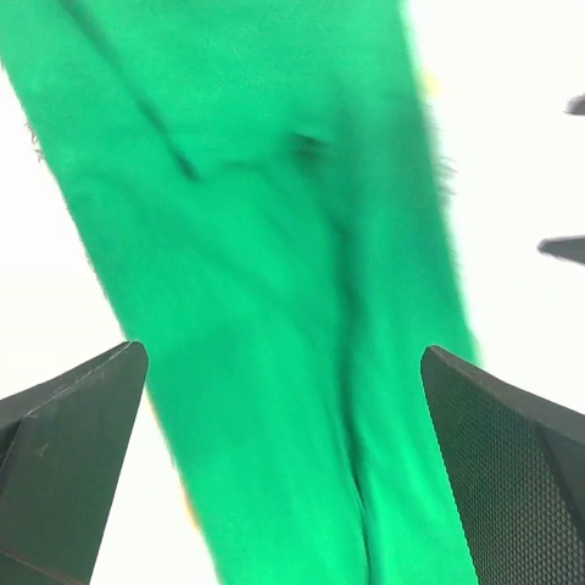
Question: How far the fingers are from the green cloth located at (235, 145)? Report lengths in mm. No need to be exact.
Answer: 151

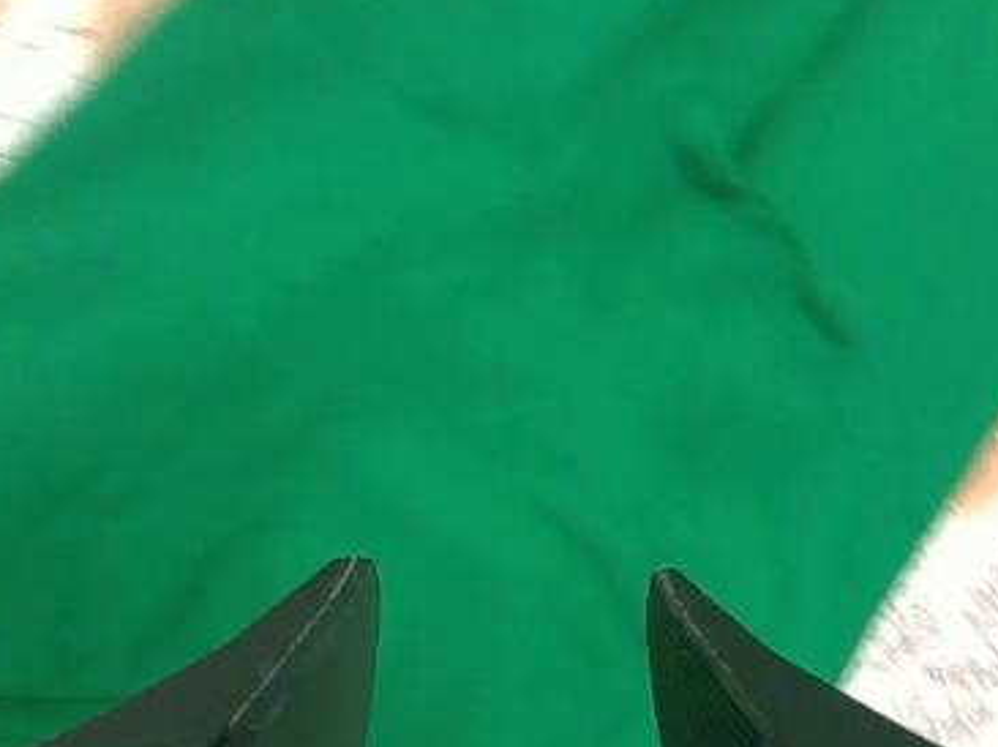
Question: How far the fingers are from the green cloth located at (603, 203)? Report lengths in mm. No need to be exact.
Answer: 136

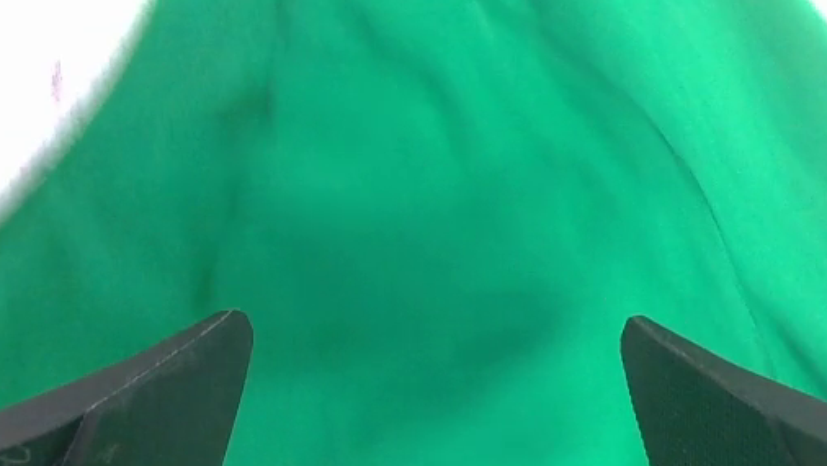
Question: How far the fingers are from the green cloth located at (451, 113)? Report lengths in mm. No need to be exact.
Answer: 61

